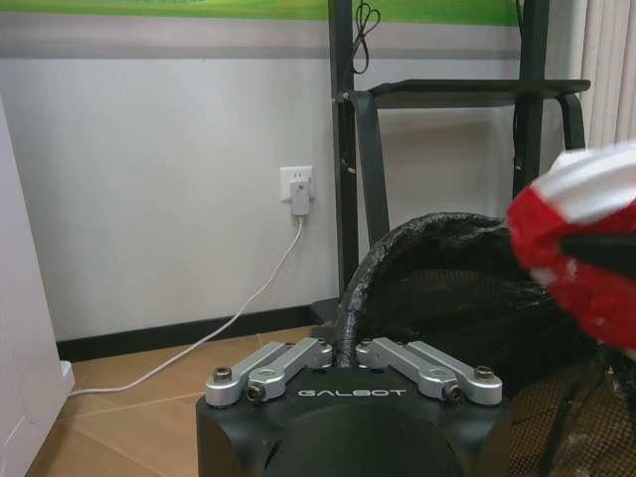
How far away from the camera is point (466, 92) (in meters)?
0.663

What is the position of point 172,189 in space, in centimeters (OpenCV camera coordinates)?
(-28.0, -9.6, 74.8)

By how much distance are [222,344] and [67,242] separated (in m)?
0.380

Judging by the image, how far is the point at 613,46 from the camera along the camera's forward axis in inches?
32.17

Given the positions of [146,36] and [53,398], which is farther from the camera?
[146,36]

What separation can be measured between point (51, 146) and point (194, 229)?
0.988 ft

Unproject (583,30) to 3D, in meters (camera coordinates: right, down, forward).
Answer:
(0.616, -0.459, 0.802)

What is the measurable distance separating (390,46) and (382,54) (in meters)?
0.026

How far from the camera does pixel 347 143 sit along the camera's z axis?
27.66 inches

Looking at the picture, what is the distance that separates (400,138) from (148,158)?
560 mm

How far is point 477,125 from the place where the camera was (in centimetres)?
90.1

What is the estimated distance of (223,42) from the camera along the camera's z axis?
2.351 ft

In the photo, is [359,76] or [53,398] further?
[359,76]

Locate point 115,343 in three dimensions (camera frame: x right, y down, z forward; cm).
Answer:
(-40.9, 22.9, 76.8)

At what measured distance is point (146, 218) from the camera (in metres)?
0.746

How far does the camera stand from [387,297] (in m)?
0.209

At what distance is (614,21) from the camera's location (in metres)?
0.806

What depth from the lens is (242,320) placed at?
2.729ft

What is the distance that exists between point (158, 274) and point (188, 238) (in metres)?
0.101

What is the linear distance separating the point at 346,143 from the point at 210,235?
34.6 cm

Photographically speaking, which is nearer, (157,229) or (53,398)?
(53,398)
